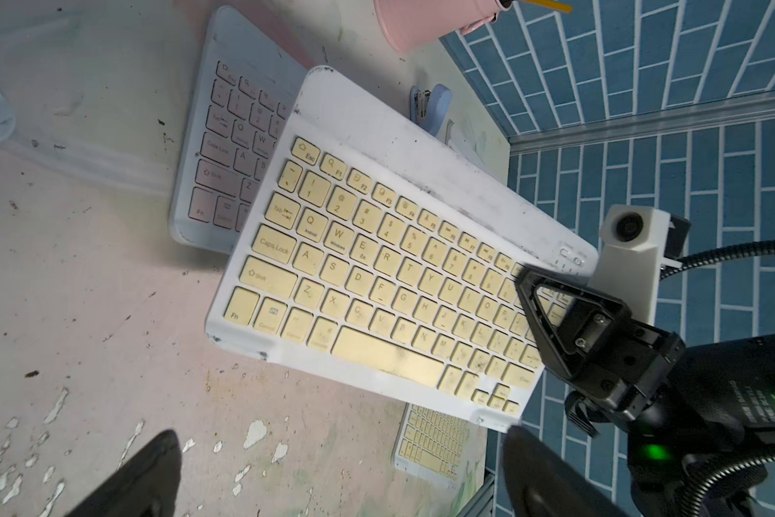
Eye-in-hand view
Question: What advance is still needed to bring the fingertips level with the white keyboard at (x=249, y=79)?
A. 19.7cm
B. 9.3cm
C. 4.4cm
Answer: A. 19.7cm

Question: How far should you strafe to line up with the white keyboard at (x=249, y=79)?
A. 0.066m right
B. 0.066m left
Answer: B. 0.066m left

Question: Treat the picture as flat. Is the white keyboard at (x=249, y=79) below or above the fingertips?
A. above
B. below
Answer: A. above

